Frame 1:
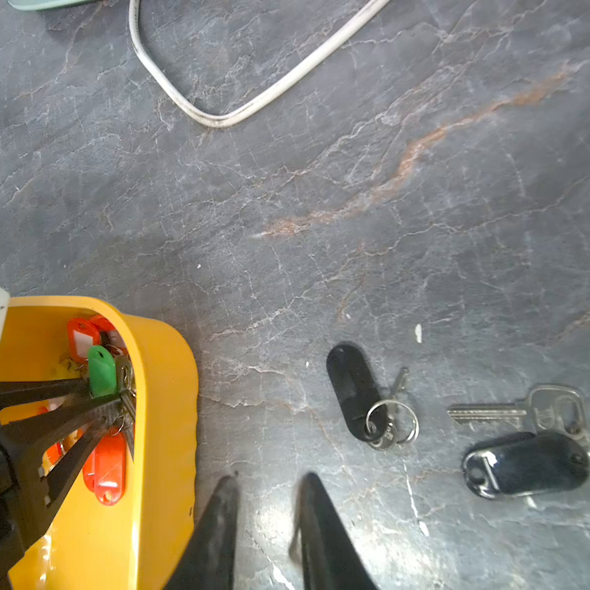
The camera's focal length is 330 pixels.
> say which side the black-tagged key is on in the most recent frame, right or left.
right
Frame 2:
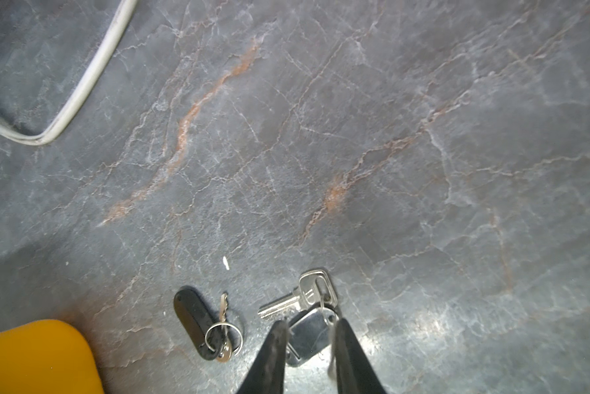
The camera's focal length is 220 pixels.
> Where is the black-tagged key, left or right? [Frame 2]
left
